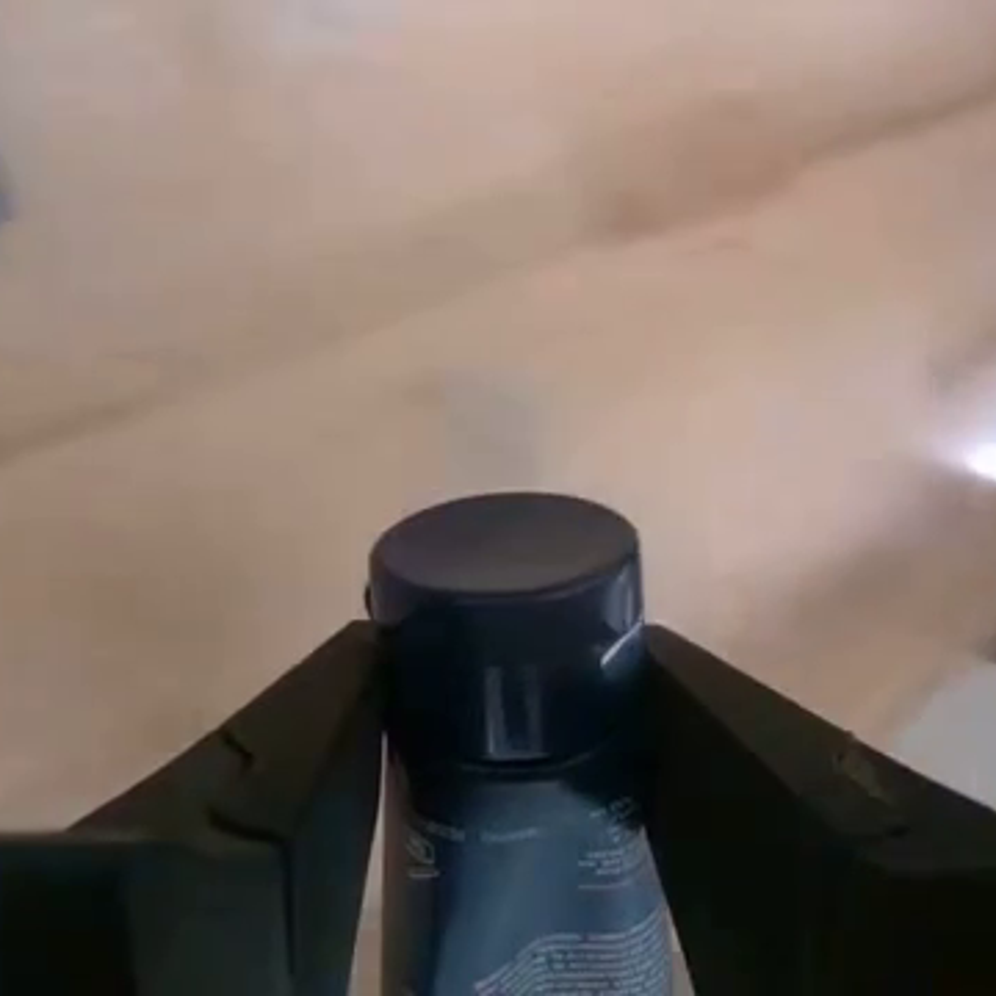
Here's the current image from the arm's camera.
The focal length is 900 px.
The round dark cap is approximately 1.0 inches in width.
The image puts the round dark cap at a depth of 3.3 inches.
